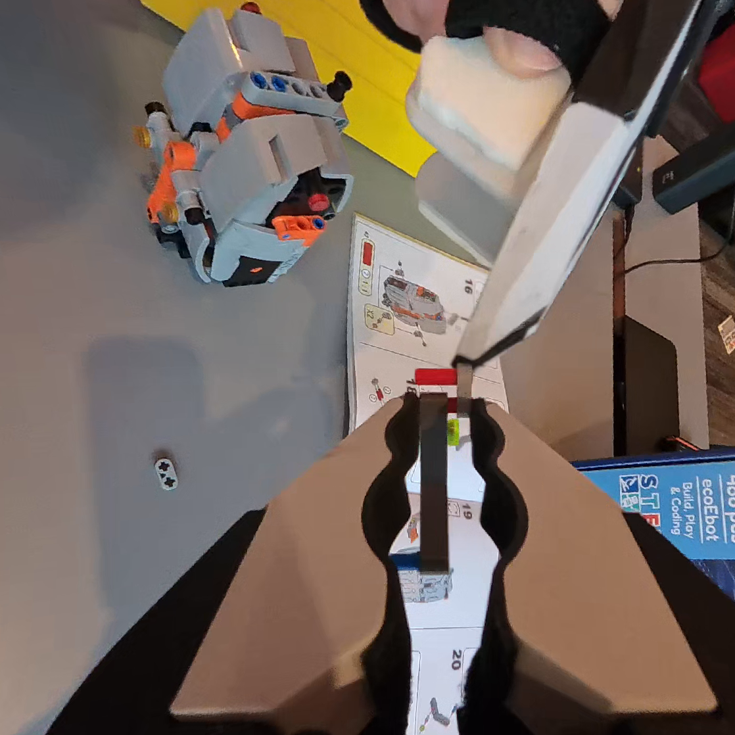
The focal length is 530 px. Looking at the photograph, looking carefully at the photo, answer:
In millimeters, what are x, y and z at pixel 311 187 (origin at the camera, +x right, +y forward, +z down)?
(-18, 228, -67)

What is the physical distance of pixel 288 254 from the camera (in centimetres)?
27.8

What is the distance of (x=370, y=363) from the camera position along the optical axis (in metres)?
0.33

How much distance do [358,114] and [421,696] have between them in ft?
1.20

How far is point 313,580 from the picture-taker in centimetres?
7.9

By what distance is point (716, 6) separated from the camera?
147mm

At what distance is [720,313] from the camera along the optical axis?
216.3 centimetres

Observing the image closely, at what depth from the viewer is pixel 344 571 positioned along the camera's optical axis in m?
0.08

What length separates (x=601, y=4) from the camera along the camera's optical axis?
14.8 centimetres

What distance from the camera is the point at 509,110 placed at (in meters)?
0.14

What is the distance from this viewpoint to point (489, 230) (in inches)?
6.53

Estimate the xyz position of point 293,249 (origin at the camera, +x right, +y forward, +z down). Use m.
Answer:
(-0.031, 0.274, -0.053)

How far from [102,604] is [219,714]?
0.711 ft

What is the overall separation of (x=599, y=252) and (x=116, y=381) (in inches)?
17.17

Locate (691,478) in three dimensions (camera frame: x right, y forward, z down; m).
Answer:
(0.200, 0.289, 0.068)
